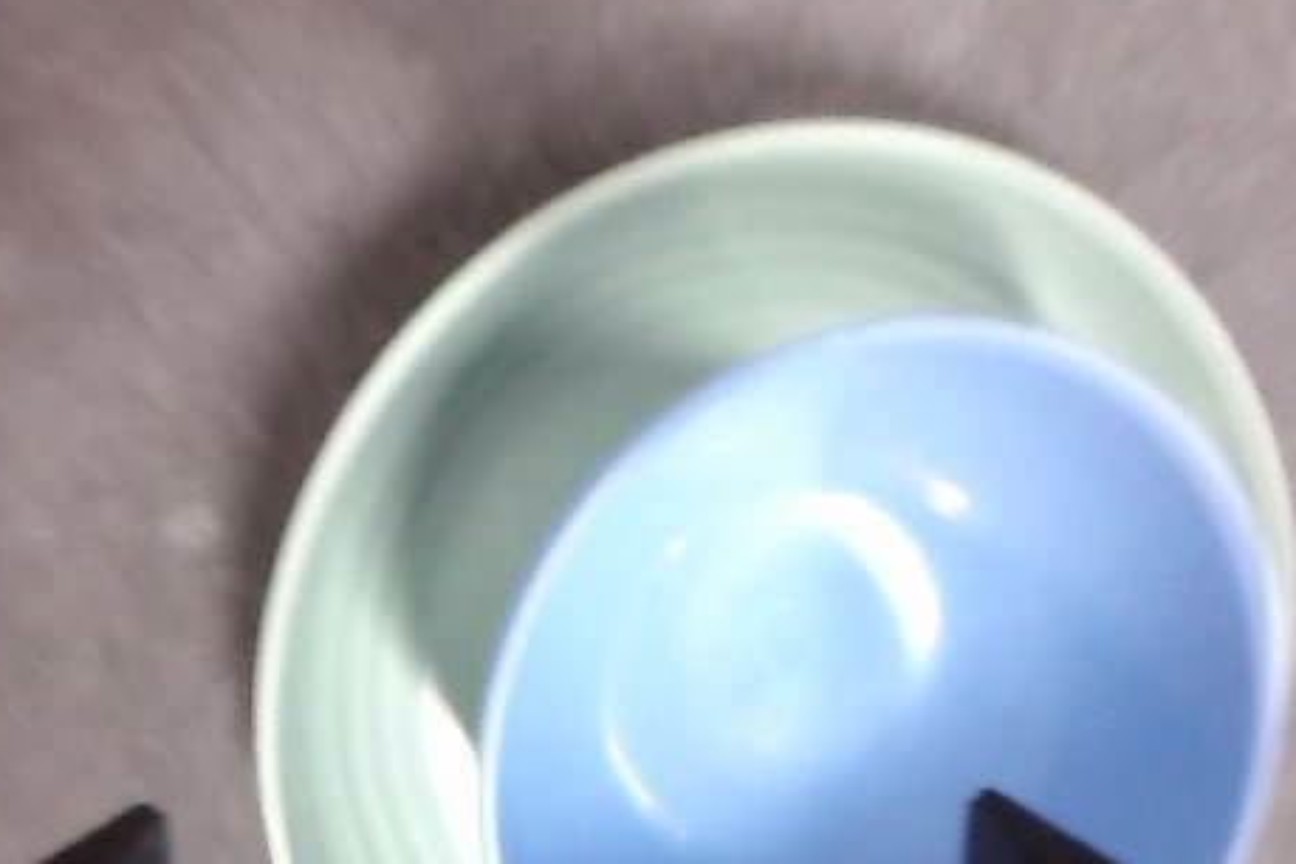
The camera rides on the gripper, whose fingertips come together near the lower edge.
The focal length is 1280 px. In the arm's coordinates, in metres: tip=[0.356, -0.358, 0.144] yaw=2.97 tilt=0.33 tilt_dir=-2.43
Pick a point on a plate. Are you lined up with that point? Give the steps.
Plate: at (410, 611)
Spot straight below the gripper: (489, 692)
Offset right in the image: about -0.005 m
Offset up in the image: about 0.002 m
Image right, in the arm's axes = (cos(yaw), sin(yaw)) = (cos(2.97), sin(2.97)) = (-0.985, 0.171)
Image up, in the arm's axes = (-sin(yaw), cos(yaw)) = (-0.171, -0.985)
Move = offset right * image right + offset up * image up = -0.005 * (-0.985, 0.171) + 0.002 * (-0.171, -0.985) = (0.005, -0.003) m
Goal = tip + move = (0.356, -0.358) + (0.005, -0.003) = (0.361, -0.361) m
Distance to move = sqrt(0.005^2 + (-0.003)^2) = 0.006 m
Lined up (within 0.02 m)? 0.006 < 0.02, so yes
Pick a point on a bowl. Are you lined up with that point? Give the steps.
Bowl: at (876, 724)
Spot straight below the gripper: (489, 692)
Offset right in the image: about 0.086 m
Offset up in the image: about -0.025 m
Image right, in the arm's axes = (cos(yaw), sin(yaw)) = (cos(2.97), sin(2.97)) = (-0.985, 0.171)
Image up, in the arm's axes = (-sin(yaw), cos(yaw)) = (-0.171, -0.985)
Move = offset right * image right + offset up * image up = 0.086 * (-0.985, 0.171) + (-0.025) * (-0.171, -0.985) = (-0.080, 0.039) m
Goal = tip + move = (0.356, -0.358) + (-0.080, 0.039) = (0.276, -0.319) m
Distance to move = sqrt((-0.080)^2 + 0.039^2) = 0.089 m
Lined up (within 0.02 m)? 0.089 >= 0.02, so no
